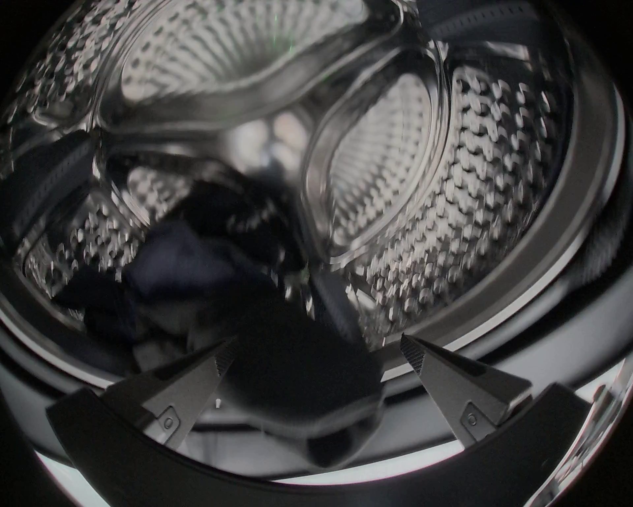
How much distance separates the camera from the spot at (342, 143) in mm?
Approx. 172 mm
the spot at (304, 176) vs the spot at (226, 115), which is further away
The spot at (304, 176)
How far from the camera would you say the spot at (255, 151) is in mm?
Approx. 158 mm
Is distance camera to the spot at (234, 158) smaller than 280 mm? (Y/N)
Y
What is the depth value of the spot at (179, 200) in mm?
Approx. 181 mm
